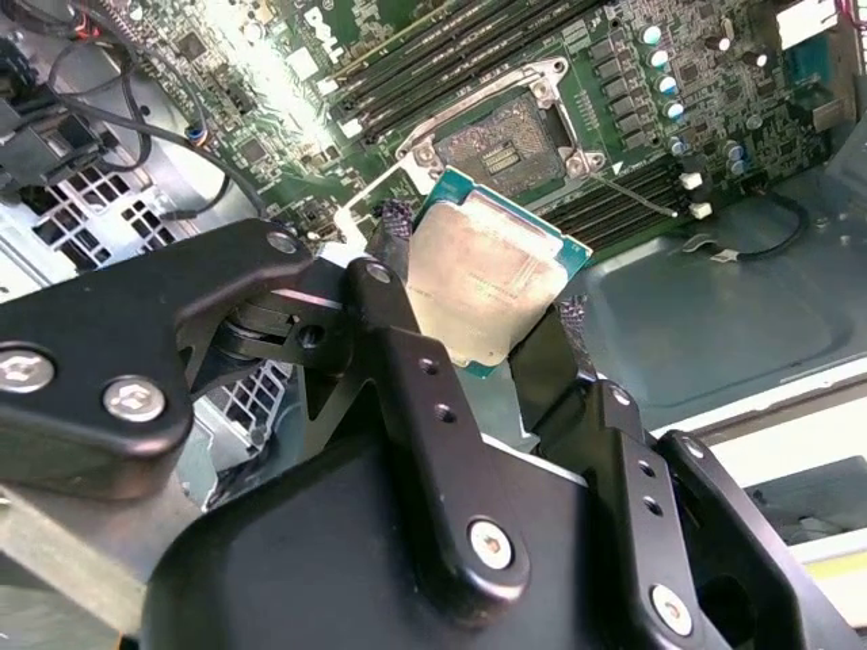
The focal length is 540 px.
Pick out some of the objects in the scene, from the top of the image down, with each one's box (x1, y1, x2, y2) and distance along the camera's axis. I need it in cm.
- green motherboard: [104, 0, 830, 255], 29.0 cm
- black cable: [70, 0, 206, 126], 26.3 cm
- black cable: [102, 57, 153, 172], 29.3 cm
- black cable: [738, 192, 810, 261], 28.9 cm

